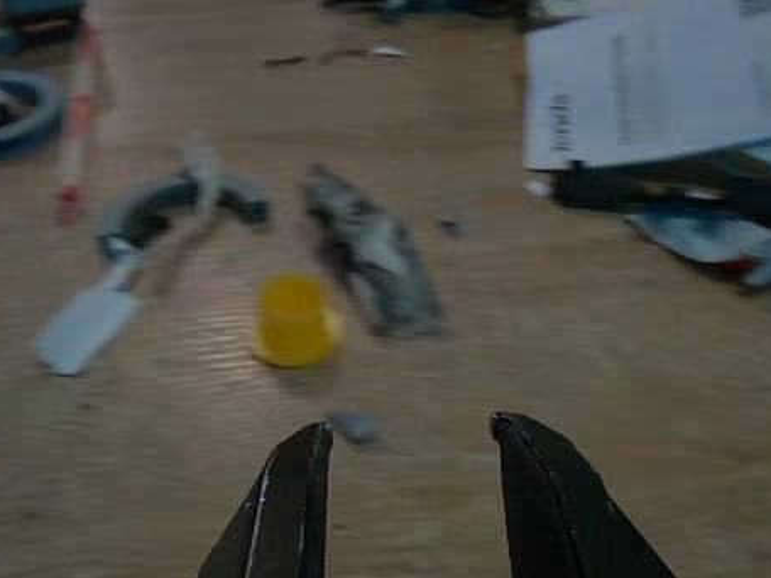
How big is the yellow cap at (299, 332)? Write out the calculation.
Actual span ≈ 3.0 cm
Edge pixels: (299, 274), (299, 369)
Apparent span = 369 - 274 = 95 px
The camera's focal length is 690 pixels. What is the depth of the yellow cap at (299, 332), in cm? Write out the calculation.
Depth = focal length · actual span / apparent span = 690 · 3.0 / 95 = 21.8 cm
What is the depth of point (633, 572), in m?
0.072
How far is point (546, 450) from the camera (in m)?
0.091
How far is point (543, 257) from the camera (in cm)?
25.7
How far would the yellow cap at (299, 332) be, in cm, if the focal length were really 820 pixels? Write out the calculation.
Depth = focal length · actual span / apparent span = 820 · 3.0 / 95 = 25.9 cm
